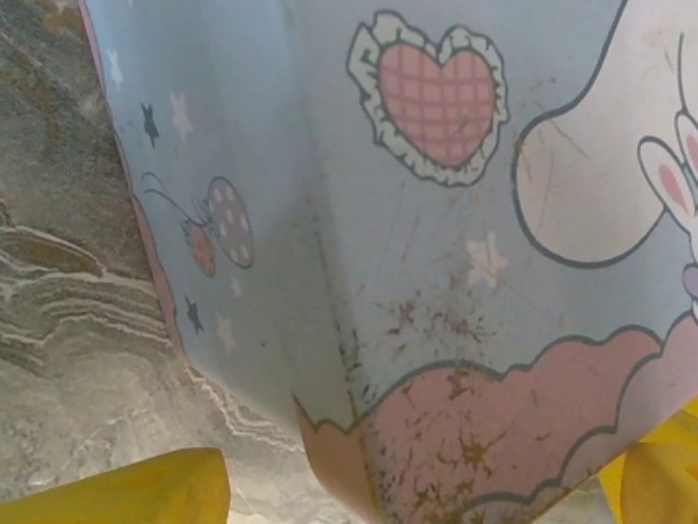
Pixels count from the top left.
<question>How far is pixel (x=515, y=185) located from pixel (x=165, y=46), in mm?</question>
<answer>45mm.</answer>
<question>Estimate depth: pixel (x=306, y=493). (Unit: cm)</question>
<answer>14.5cm.</answer>
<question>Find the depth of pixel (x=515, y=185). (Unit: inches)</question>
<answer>2.6in.</answer>
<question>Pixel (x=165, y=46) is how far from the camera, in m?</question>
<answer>0.079m.</answer>
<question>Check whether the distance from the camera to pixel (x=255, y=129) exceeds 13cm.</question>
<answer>No.</answer>
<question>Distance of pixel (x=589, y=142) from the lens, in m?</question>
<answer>0.072m.</answer>
